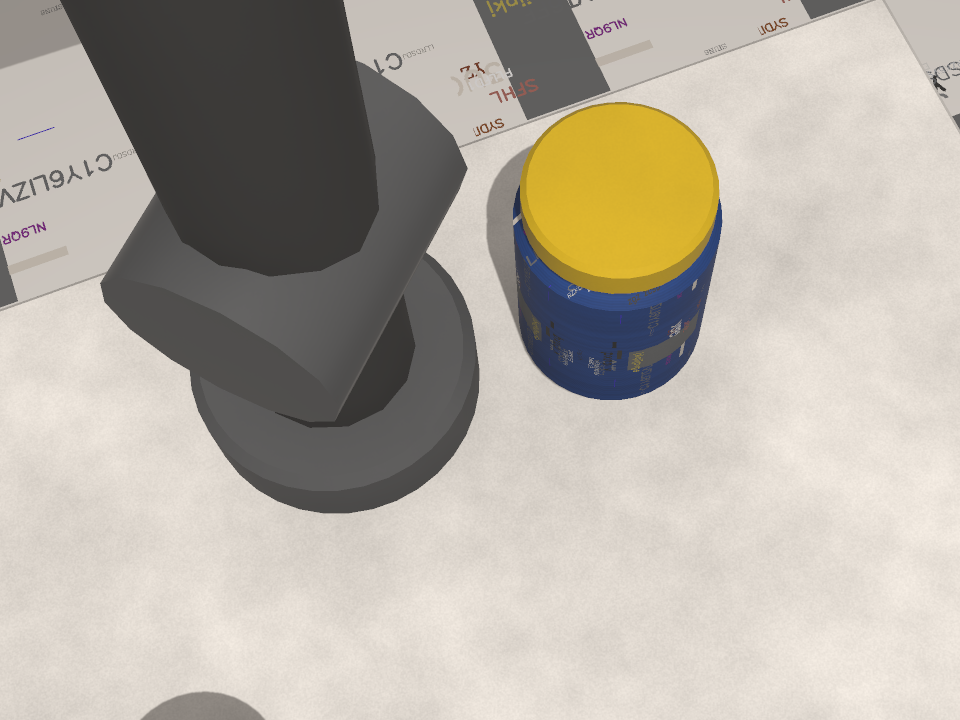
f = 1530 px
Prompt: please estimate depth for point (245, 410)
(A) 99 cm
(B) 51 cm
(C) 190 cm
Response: B

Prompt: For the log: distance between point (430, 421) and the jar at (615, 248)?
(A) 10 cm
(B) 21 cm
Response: A

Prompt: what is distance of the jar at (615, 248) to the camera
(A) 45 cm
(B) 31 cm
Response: A

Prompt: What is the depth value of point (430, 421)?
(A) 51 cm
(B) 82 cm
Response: A

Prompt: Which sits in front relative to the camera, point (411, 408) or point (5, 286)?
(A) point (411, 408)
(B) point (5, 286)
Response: A

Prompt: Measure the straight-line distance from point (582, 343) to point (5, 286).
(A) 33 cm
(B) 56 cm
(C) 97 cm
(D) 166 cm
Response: C

